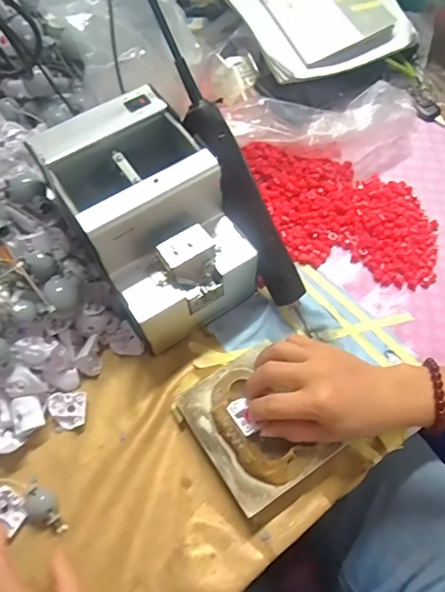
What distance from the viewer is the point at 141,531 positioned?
385 millimetres

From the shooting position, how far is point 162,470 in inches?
15.95

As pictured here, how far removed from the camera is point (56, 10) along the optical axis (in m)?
0.434

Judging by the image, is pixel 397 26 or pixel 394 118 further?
pixel 397 26

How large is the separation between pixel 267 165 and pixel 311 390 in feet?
1.009

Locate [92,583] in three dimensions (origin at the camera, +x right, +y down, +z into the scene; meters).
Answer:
(-0.103, 0.228, 0.367)

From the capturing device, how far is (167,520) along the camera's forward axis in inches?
15.26

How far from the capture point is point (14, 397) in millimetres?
412

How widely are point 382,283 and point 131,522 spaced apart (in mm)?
336

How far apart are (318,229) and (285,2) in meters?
0.340

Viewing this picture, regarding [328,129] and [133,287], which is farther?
[328,129]

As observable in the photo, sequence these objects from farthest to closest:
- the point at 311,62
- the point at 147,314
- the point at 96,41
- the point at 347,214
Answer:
the point at 311,62, the point at 347,214, the point at 96,41, the point at 147,314

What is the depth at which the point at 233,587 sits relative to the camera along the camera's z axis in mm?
366

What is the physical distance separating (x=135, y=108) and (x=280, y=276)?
8.06 inches

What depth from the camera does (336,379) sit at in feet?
1.187

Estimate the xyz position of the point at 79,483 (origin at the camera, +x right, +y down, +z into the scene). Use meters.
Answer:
(-0.124, 0.163, 0.401)

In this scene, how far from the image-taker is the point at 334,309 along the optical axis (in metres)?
0.476

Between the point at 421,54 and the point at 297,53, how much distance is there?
0.762ft

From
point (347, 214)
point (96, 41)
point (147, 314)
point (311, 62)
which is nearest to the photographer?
point (147, 314)

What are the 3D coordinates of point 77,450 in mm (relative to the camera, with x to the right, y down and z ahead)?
(-131, 139, 418)

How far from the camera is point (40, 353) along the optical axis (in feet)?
1.322

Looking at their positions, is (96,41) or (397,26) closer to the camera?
(96,41)

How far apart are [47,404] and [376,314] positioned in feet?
1.083
